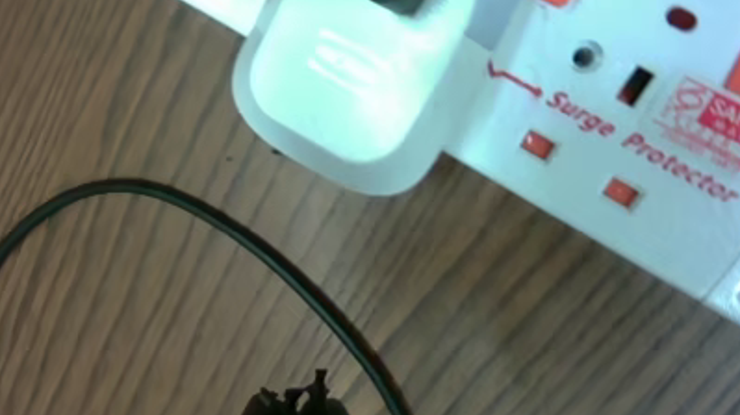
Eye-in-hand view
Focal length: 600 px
Input: depth check: the white socket strip at (650, 154) beyond the surface at (332, 336)? (Y/N)
Output: N
Input: Can you measure the surface at (559, 404) to the white socket strip at (650, 154)? Give it in centimetres.
Output: It comes to 8.3 cm.
Input: Estimate the distance between the camera and the surface at (559, 404). Give it in centimetres.
Output: Estimated at 18.7 cm.
Input: Give me the depth of the surface at (718, 26). Give it in centimetres.
Output: It's roughly 14.3 cm from the lens.
